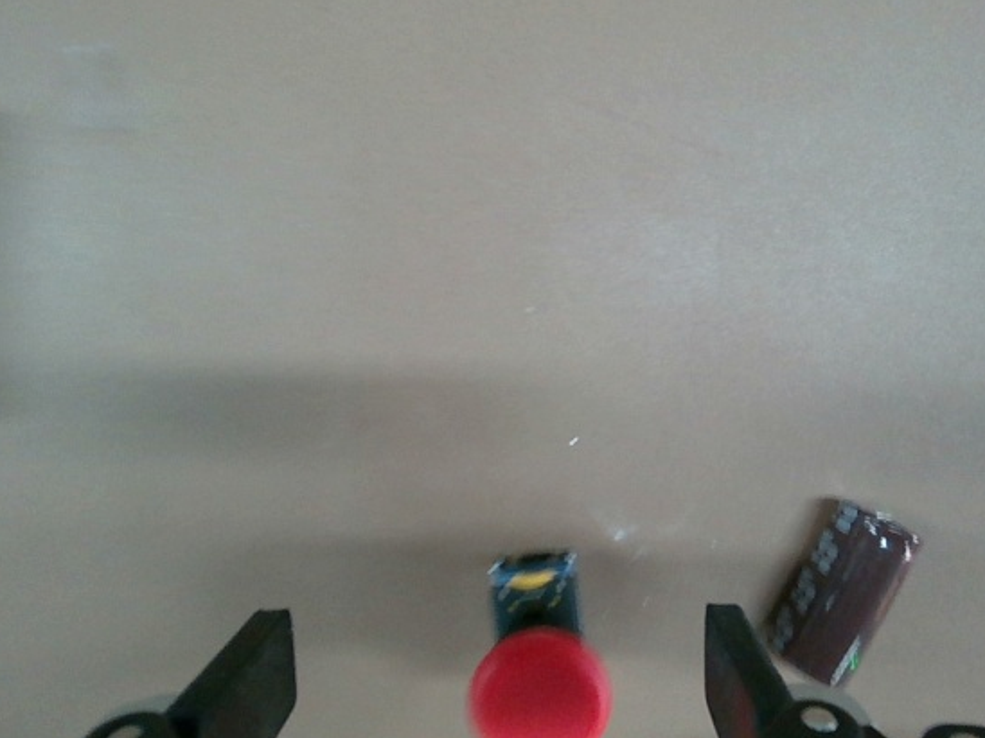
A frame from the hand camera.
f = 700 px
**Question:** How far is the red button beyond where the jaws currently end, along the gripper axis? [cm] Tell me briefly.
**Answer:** I'd say 1.9 cm.

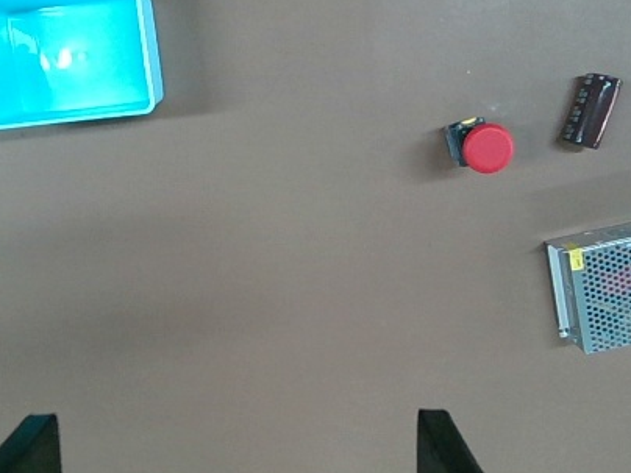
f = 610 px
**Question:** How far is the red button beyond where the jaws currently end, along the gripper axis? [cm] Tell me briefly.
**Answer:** I'd say 30.8 cm.

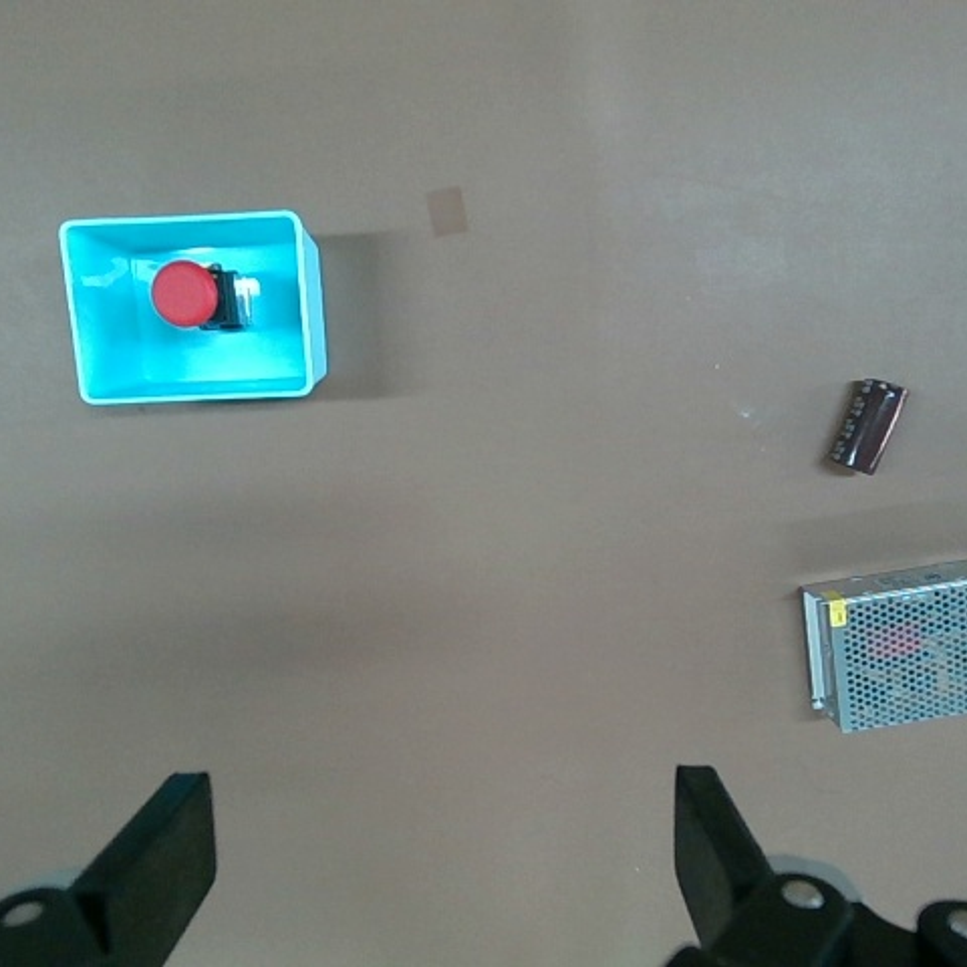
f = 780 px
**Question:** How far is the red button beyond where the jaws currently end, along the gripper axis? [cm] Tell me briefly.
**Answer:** I'd say 30.4 cm.

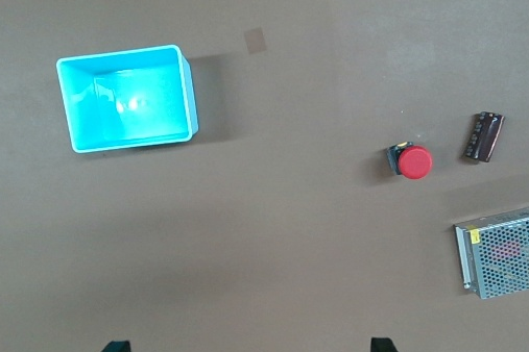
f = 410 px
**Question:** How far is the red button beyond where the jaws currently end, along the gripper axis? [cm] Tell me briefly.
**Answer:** I'd say 30.8 cm.

